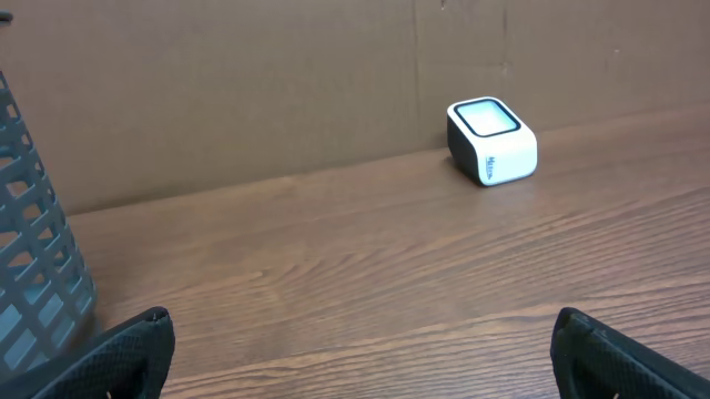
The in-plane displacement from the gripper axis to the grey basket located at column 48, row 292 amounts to 9.6 in left and 4.6 in down.
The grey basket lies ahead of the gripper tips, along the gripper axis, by 5.9 in.
